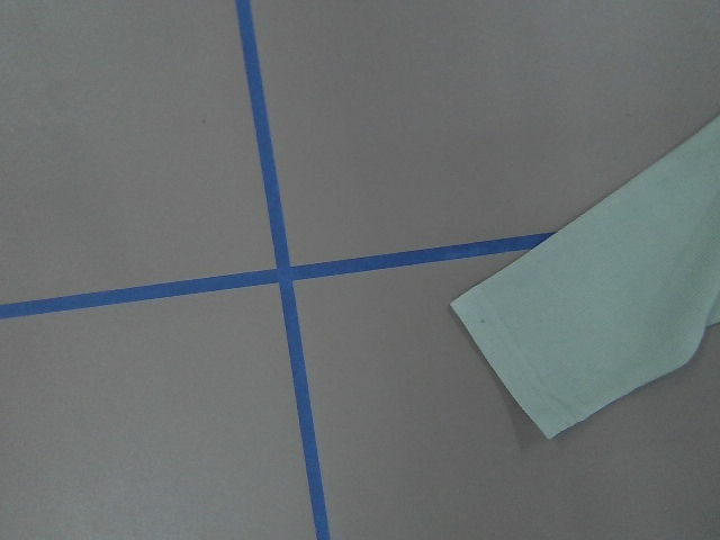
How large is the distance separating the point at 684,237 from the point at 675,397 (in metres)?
0.113

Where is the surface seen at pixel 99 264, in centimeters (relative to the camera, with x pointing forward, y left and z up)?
(35.9, 17.9, 0.6)

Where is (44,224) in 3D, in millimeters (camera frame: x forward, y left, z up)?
(357, 216, 33)

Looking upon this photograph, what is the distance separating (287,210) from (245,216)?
0.094 ft

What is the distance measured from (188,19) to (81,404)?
274 millimetres

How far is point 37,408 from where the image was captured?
0.368 metres

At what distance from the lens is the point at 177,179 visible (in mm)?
355

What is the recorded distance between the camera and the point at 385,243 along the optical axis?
359mm

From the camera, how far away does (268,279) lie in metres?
0.360

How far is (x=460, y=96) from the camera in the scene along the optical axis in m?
0.353

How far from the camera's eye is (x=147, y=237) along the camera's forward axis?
0.358m

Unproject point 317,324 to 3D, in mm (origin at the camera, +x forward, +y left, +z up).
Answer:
(362, 30, -36)

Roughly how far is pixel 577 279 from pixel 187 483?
0.308 metres

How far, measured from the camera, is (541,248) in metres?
0.359

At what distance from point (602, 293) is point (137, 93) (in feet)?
1.126

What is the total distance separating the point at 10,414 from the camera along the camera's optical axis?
14.50 inches

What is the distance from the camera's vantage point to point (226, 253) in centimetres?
35.9

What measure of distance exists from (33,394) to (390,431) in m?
0.253
